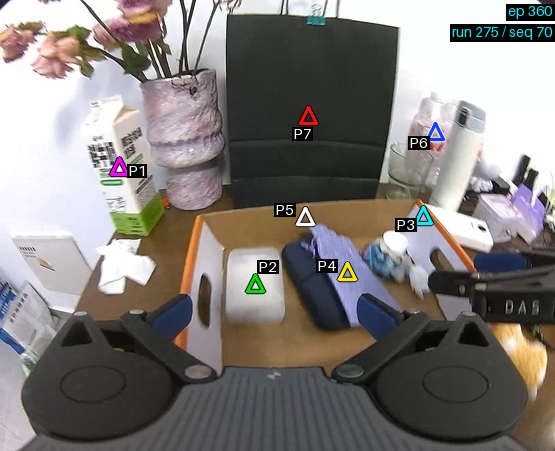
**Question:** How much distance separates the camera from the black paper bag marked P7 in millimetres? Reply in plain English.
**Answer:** The distance from the camera to the black paper bag marked P7 comes out to 353 mm.

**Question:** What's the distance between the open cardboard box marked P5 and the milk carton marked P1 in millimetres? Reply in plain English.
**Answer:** Measured point to point, the open cardboard box marked P5 and the milk carton marked P1 are 275 mm apart.

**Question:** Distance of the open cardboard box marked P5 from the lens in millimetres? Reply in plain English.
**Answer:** The scene depth at the open cardboard box marked P5 is 350 mm.

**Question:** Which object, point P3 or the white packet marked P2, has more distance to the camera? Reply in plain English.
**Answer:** Of the pair point P3 and the white packet marked P2, the one farther out is point P3.

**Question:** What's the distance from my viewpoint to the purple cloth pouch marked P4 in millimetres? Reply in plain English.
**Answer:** As far as I can tell, the purple cloth pouch marked P4 is 292 mm from the camera.

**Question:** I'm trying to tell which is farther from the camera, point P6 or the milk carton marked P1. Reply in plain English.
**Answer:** Measured from the camera, the farther of point P6 and the milk carton marked P1 is point P6.

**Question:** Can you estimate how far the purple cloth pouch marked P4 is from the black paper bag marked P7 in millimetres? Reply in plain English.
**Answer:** The actual distance between the black paper bag marked P7 and the purple cloth pouch marked P4 is close to 229 mm.

